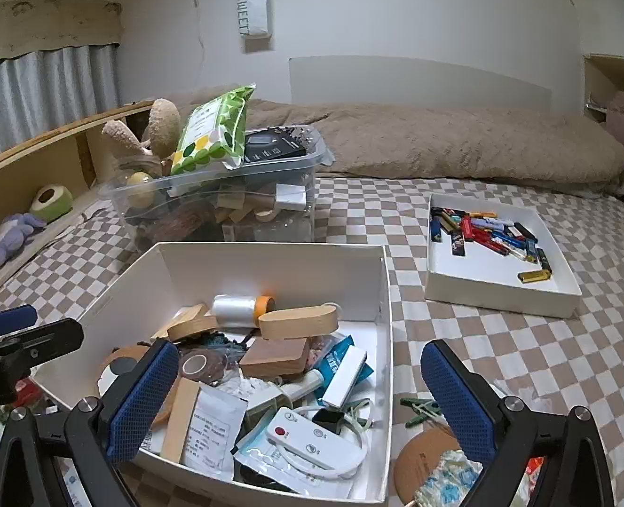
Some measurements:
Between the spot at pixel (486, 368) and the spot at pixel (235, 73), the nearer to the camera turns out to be the spot at pixel (486, 368).
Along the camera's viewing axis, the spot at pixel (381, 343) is 28 cm out.
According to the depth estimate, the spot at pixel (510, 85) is 85 cm from the camera.
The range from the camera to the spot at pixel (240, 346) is 33 cm.
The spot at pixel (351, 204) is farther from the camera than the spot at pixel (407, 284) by 25 cm.
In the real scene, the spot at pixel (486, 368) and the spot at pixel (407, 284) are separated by 18 cm, point to point.
